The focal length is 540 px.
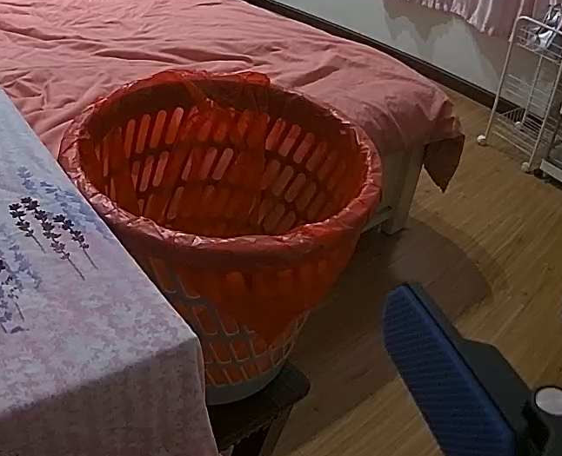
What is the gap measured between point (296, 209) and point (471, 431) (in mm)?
494

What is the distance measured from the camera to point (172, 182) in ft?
1.850

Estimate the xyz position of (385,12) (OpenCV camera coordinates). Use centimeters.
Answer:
(58.6, -109.5, 262.8)

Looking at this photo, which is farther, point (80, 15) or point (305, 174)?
point (80, 15)

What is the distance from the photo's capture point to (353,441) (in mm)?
969

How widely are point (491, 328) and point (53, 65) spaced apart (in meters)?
1.225

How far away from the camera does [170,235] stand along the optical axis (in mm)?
336

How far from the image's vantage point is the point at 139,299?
0.909ft

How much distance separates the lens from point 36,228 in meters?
0.304

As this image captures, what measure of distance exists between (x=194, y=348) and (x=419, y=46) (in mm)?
2601

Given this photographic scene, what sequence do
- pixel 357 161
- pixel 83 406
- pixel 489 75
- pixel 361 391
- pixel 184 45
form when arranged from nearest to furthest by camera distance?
pixel 83 406 → pixel 357 161 → pixel 361 391 → pixel 184 45 → pixel 489 75

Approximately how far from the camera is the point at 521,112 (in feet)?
7.187

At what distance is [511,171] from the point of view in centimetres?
190.5

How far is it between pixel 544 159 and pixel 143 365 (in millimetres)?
2010

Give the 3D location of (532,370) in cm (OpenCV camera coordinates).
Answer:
(61.2, 35.5, 116.0)

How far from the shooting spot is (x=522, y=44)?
1.889m

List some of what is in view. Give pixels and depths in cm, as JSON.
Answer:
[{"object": "red basket", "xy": [227, 174], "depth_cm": 58.2}]

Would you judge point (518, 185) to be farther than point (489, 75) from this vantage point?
No
